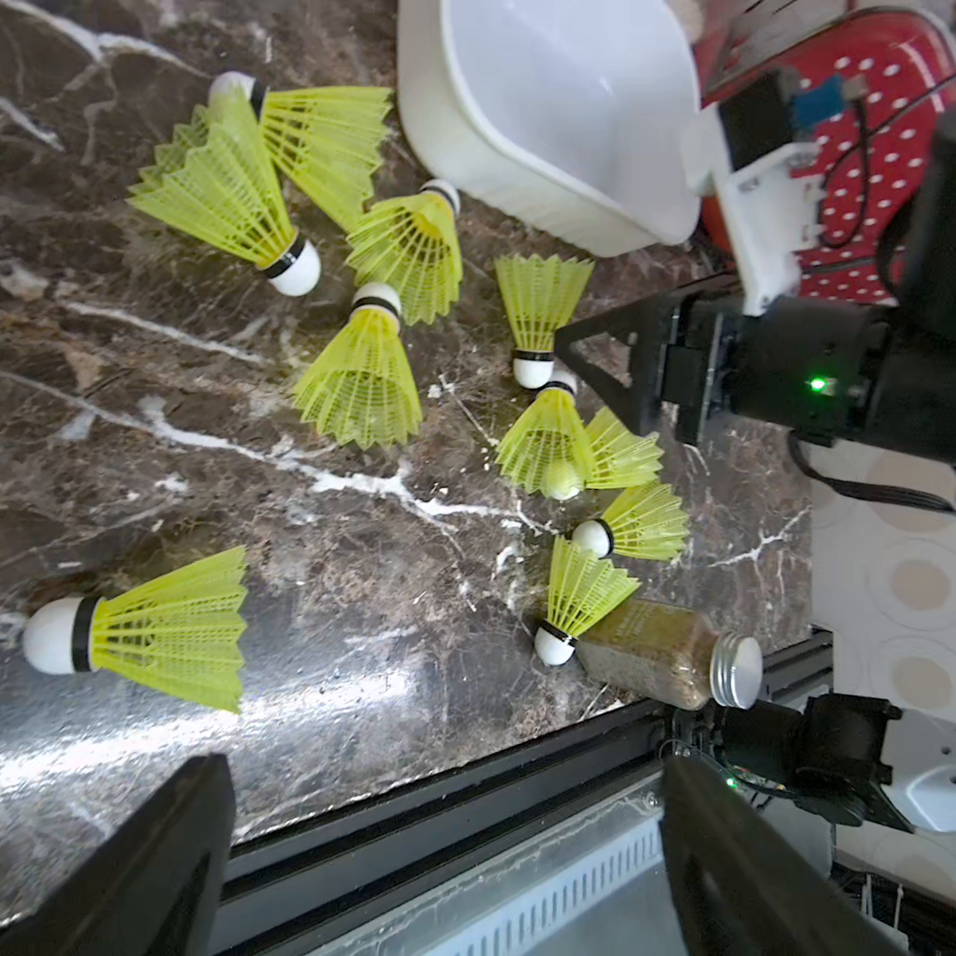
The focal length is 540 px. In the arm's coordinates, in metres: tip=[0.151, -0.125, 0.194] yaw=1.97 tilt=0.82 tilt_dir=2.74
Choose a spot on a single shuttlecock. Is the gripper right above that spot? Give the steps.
Single shuttlecock: at (165, 629)
Going straight down, the gripper lands at: (226, 640)
Gap right in the picture ≈ -0.019 m
Gap up in the picture ≈ 0.004 m
Picture right, in the arm's axes = (cos(yaw), sin(yaw)) = (cos(1.97), sin(1.97)) = (-0.389, 0.921)
Picture up, in the arm's axes = (-sin(yaw), cos(yaw)) = (-0.921, -0.389)
Move = gap right × picture right + gap up × picture up = -0.019 × (-0.389, 0.921) + 0.004 × (-0.921, -0.389) = (0.004, -0.019) m
New position = tip + move = (0.151, -0.125) + (0.004, -0.019) = (0.155, -0.144) m
Length of the move = √(0.004² + (-0.019)²) = 0.019 m
Lined up (within 0.02 m)? 0.019 < 0.02, so yes
